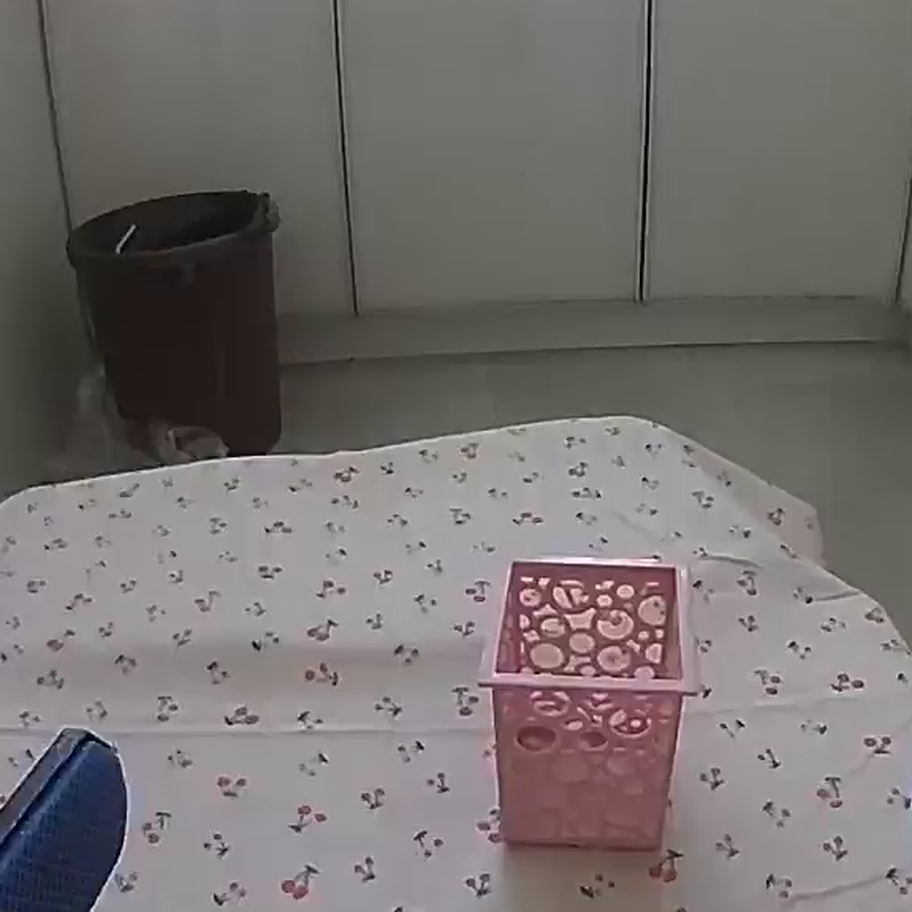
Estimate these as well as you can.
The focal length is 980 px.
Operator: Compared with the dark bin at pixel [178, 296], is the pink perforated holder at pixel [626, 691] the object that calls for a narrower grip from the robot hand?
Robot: yes
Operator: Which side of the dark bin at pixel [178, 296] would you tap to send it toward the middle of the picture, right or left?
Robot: left
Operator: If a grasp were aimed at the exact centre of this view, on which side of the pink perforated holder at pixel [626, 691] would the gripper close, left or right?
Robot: left
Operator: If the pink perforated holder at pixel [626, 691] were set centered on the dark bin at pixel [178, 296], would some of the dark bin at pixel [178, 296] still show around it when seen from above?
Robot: yes
